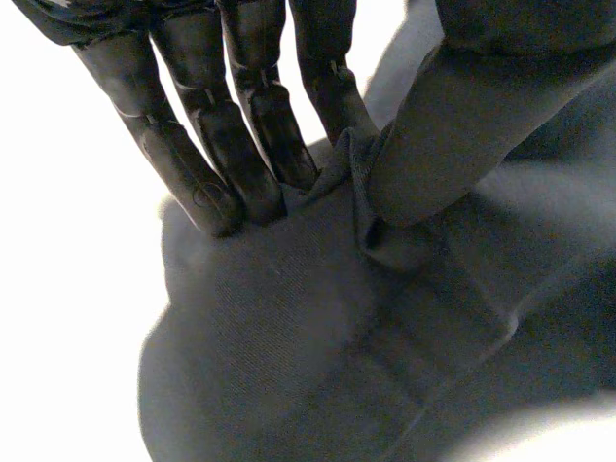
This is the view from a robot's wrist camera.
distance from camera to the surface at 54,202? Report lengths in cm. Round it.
60 cm or so.
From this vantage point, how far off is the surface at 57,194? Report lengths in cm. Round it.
60 cm, roughly.
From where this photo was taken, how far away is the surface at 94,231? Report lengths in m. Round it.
Around 0.63 m.
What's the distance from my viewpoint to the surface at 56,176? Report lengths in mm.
It's roughly 592 mm from the lens.
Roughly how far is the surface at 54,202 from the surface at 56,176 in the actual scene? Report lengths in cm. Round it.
That's roughly 4 cm.
